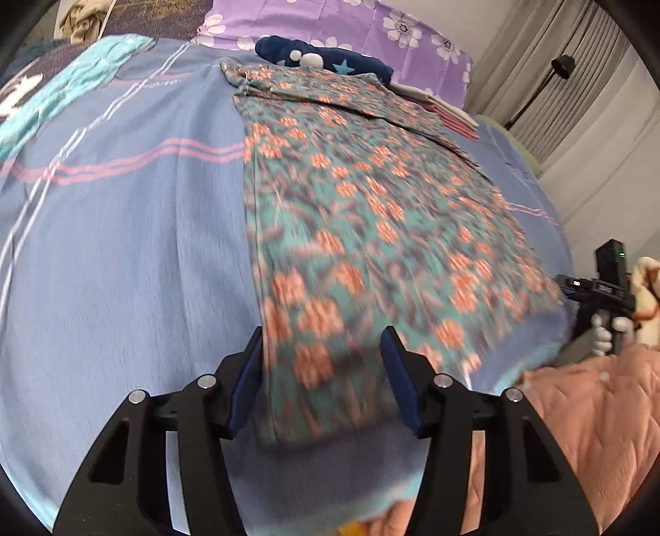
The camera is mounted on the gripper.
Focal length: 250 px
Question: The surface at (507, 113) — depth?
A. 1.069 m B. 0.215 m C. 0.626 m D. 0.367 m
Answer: A. 1.069 m

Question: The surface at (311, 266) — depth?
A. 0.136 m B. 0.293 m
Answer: A. 0.136 m

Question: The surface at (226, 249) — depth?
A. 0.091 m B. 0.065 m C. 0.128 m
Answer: C. 0.128 m

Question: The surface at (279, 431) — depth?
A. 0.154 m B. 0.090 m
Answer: B. 0.090 m

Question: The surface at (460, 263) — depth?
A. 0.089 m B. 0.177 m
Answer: B. 0.177 m

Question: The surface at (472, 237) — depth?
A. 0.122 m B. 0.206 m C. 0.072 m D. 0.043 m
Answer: B. 0.206 m

